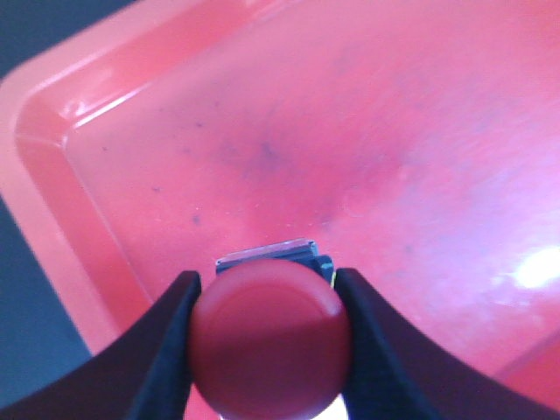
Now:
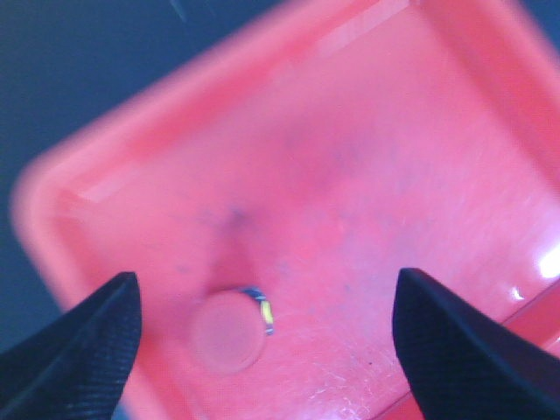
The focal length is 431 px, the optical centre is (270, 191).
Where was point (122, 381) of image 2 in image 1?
on the gripper
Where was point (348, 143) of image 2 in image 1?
[416, 66]
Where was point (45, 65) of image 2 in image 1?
out of view
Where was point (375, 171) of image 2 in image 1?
[450, 102]
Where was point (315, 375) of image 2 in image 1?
hidden
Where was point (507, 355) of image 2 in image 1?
on the gripper
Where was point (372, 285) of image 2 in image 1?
[441, 248]
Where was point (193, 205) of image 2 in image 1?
[214, 139]
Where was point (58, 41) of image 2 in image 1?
out of view
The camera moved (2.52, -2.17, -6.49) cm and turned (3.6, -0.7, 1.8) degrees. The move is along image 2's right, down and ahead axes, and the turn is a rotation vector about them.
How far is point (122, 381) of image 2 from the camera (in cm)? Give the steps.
Match in image 1: it moves with the camera, so can't triangulate
Depth ≈ 10.1 cm
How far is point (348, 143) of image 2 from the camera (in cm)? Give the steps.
Match in image 1: (416, 66)
Lens distortion: small
Corrected for the turn = (416, 66) rotated by (-3.6, 0.7, -1.8) degrees = (416, 90)
Disparity in x = 416 − 348 = 68 px
Pixels from centre = 416 − 270 = 146 px
Depth = (focal length × move right − pixels from centre × move ahead) ÷ disparity = (431 × 2.52 − 146 × (-6.49)) ÷ 68 = (1086.12 − (-947.54)) ÷ 68 = 2033.66 ÷ 68 = 29.9 cm
